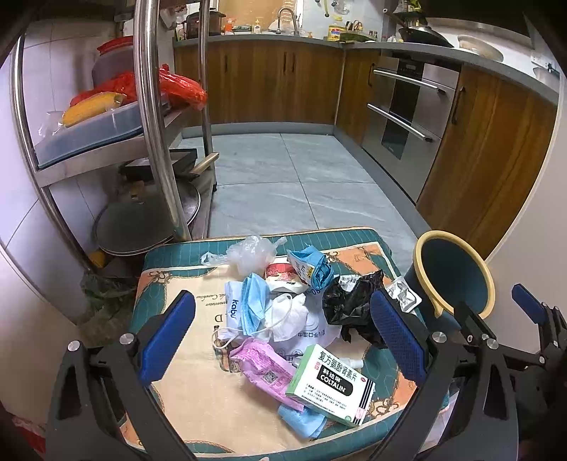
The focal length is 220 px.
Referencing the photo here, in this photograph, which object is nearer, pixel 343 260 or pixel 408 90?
pixel 343 260

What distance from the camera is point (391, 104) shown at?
84.1 centimetres

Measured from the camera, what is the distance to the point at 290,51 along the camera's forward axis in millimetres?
1115

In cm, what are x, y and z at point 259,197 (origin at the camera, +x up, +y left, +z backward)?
(15.5, 9.6, -94.9)

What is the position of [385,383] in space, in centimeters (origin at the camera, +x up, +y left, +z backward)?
(-22.6, -15.6, -24.3)

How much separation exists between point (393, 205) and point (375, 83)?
2.295 ft

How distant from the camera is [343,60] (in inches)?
46.10

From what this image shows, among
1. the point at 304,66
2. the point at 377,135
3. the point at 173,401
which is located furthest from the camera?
the point at 304,66

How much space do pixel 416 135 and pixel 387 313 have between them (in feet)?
2.858

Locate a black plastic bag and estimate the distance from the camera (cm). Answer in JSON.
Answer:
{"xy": [351, 305], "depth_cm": 27.1}

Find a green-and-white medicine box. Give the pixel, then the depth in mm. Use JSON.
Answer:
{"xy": [331, 385], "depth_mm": 205}

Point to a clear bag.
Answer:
(252, 252)

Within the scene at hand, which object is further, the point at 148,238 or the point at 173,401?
the point at 148,238

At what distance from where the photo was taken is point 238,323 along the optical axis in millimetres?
289

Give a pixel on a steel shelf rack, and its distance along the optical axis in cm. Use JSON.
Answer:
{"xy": [156, 117], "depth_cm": 25.0}

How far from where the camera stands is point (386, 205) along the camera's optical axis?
0.971 meters

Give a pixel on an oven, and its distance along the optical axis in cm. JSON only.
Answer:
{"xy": [408, 117], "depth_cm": 74.8}

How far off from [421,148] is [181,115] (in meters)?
0.860

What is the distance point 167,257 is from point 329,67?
1.600 m

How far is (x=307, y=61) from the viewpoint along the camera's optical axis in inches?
46.45

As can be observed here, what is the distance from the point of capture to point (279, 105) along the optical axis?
1413mm

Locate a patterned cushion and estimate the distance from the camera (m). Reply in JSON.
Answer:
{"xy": [198, 387], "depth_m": 0.233}

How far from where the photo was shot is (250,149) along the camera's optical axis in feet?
4.364
